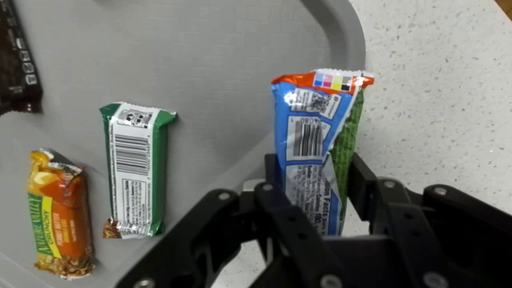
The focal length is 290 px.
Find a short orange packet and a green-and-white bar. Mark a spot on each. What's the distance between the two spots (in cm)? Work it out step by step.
Short orange packet: at (60, 216), depth ≈ 24.5 cm
Green-and-white bar: at (135, 168), depth ≈ 22.7 cm
Difference in the image plane ≈ 8.2 cm
Depth difference = 24.5 - 22.7 = 1.8 cm
Total distance = sqrt(difference in the image plane^2 + depth difference^2) = sqrt(8.2^2 + 1.8^2) = 8.4 cm
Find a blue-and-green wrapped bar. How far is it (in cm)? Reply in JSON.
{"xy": [308, 132], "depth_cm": 14.0}
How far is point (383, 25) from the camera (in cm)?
20.0
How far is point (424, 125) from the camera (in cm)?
22.4
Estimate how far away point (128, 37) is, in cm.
21.2
